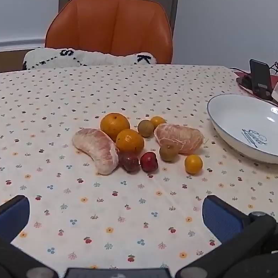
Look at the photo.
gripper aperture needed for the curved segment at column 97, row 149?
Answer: 38 mm.
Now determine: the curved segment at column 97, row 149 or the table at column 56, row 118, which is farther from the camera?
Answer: The table.
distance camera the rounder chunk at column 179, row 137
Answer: 373 mm.
